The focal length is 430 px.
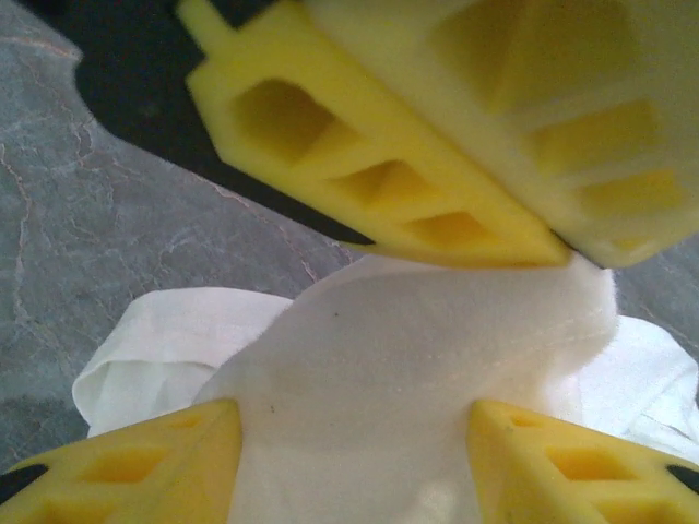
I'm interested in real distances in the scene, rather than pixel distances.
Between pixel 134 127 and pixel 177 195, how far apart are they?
0.20 meters

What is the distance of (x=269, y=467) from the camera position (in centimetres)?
9.5

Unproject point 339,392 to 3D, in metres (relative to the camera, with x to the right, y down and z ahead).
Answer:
(-0.003, 0.026, 0.083)

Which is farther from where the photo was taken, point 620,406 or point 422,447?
point 620,406

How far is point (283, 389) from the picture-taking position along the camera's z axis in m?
0.09

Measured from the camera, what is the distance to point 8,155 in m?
0.21

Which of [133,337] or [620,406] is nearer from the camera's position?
[133,337]

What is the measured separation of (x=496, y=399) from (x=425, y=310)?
27 mm

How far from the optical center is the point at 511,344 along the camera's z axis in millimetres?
76

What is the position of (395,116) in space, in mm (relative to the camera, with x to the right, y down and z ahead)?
(4, -12, 36)

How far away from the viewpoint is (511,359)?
78 mm

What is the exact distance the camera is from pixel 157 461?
0.232 feet

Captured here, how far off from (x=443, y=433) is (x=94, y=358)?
147mm

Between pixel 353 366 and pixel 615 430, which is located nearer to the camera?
pixel 353 366

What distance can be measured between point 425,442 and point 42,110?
0.26 m

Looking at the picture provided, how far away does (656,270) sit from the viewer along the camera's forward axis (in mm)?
353

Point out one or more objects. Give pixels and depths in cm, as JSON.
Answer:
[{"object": "t-shirt", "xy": [415, 360], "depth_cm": 8.0}]

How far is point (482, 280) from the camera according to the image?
7.4 cm
